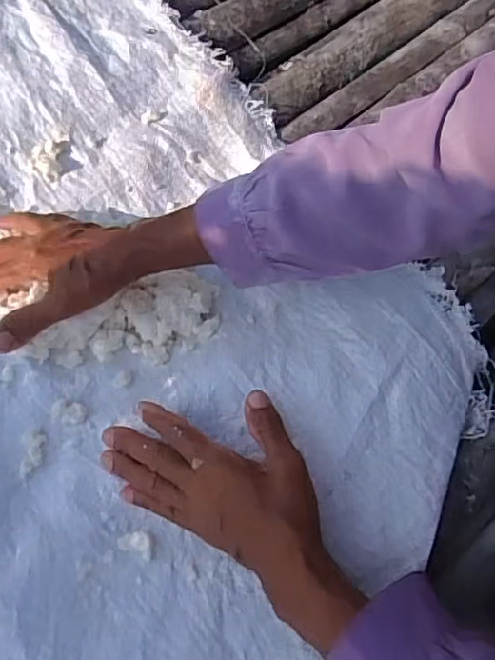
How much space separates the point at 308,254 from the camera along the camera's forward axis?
0.429m

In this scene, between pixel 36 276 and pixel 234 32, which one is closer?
pixel 36 276

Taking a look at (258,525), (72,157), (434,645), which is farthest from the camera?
(72,157)

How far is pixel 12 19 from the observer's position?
64.1cm

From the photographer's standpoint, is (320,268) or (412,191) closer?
(412,191)

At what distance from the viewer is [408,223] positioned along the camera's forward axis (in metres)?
0.383

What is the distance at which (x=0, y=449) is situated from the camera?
50.1cm

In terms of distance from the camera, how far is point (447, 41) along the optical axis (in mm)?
650

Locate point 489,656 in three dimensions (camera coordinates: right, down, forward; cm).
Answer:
(14.0, 18.8, 35.5)

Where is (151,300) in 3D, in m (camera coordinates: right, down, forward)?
(-0.083, -0.026, 0.531)

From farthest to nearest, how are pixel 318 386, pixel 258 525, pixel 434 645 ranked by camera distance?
pixel 318 386, pixel 258 525, pixel 434 645

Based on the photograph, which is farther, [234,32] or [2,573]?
[234,32]

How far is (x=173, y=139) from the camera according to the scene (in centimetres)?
61.3

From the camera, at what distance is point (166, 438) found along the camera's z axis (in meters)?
0.455

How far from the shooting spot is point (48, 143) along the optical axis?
613mm

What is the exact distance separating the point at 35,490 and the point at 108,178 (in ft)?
0.975

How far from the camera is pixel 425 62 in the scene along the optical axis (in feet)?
2.121

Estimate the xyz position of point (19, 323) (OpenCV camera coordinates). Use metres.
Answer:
(-0.174, -0.006, 0.475)

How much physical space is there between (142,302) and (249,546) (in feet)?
0.734

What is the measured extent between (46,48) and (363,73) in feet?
1.123

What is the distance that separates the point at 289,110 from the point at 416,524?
1.420 ft

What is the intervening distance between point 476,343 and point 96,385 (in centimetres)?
32.0

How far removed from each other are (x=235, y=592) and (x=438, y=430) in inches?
7.54
